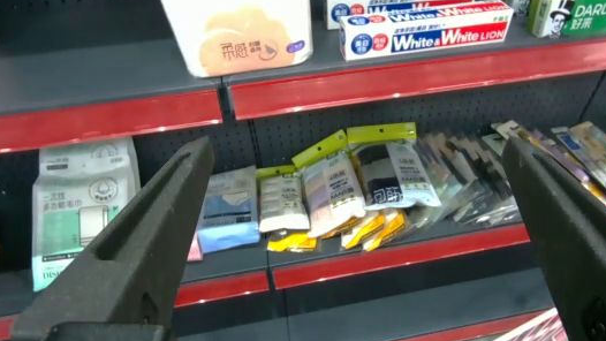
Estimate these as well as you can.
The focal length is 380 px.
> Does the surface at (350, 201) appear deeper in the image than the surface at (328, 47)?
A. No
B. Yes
B
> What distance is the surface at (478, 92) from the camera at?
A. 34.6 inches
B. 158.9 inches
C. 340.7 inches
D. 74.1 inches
A
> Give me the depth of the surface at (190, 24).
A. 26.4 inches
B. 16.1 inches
B
